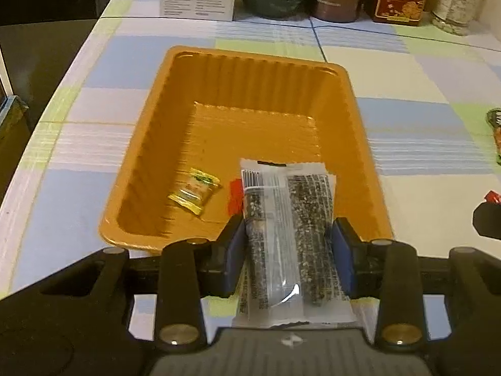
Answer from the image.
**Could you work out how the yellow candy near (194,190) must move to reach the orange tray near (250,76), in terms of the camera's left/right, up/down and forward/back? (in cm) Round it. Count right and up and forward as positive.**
[4, 12, 10]

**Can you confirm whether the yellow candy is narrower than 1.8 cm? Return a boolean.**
false

